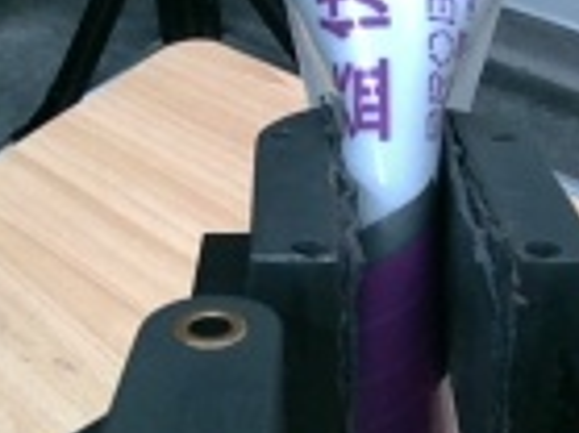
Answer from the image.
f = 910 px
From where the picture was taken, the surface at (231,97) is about 49.6cm away.
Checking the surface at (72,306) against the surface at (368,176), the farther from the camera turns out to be the surface at (72,306).
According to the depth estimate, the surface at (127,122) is 48.5cm from the camera.
